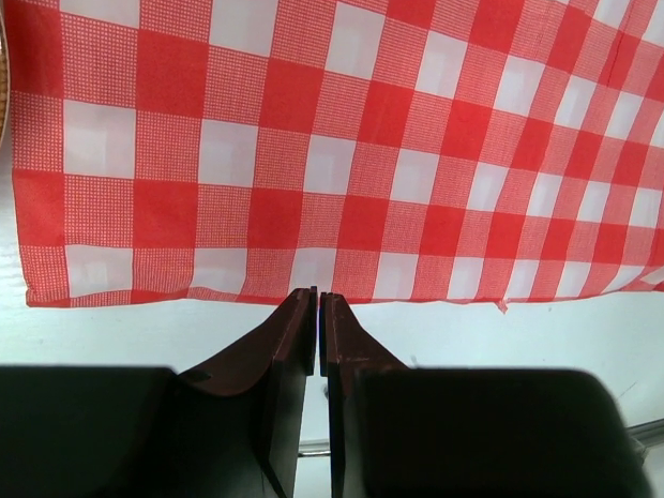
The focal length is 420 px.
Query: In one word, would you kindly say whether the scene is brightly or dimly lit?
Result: Brightly
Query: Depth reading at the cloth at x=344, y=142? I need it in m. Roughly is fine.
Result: Roughly 0.24 m.
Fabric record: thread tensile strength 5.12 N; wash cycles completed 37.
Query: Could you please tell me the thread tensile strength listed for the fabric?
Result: The listed thread tensile strength is 5.12 N.
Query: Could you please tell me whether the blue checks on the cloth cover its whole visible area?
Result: The checks are red and white, not blue.
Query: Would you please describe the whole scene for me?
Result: A checkered cloth is spread over a pale surface, filling most of the upper part of the view. Dark gripper fingers reach in from the bottom, and the edge of a round, brownish object shows at the far left.
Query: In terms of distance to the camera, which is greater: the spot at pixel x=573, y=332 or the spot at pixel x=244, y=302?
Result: The spot at pixel x=573, y=332 sits farther back.
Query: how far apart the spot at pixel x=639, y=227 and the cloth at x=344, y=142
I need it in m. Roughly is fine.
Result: About 0.27 m apart.
